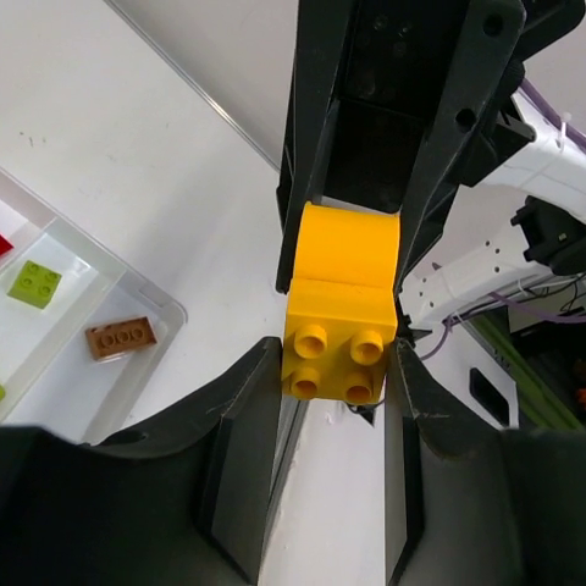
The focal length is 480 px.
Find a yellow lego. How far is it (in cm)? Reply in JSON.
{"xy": [340, 326], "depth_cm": 13.7}
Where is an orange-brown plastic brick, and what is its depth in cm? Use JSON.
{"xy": [109, 341], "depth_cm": 47.4}
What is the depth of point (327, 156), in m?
0.196
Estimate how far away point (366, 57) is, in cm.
19.1
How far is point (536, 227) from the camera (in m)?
0.530
